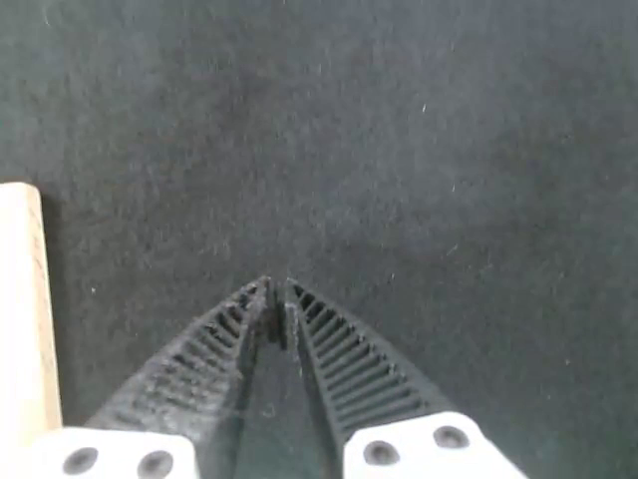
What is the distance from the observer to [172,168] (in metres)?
0.162

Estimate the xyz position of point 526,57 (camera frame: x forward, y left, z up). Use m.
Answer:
(0.167, -0.078, 0.064)

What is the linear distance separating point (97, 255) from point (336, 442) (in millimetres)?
116

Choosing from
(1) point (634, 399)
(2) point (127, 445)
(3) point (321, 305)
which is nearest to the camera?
(2) point (127, 445)

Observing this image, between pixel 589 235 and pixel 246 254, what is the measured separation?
119 mm

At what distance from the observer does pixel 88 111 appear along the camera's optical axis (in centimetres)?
16.6

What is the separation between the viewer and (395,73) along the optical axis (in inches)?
6.56

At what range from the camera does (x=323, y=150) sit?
0.163m

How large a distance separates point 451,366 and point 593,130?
9.9 centimetres

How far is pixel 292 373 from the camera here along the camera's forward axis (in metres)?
0.152

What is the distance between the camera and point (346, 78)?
16.7cm

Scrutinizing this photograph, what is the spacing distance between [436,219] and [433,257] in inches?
0.54

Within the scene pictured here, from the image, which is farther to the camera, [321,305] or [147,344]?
[147,344]

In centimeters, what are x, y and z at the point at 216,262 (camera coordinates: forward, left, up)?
(15.7, 3.4, -1.1)

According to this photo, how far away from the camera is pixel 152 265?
15.7 centimetres

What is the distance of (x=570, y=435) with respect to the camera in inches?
5.84

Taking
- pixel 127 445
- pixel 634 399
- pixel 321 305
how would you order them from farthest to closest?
1. pixel 634 399
2. pixel 321 305
3. pixel 127 445

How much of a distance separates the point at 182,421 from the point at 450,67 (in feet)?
0.483

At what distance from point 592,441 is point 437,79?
134 mm

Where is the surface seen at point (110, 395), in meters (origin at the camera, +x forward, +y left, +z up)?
(0.152, 0.068, -0.054)

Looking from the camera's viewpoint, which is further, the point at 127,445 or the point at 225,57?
the point at 225,57

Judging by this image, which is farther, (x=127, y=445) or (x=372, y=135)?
(x=372, y=135)

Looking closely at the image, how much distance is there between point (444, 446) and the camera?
7.7 centimetres
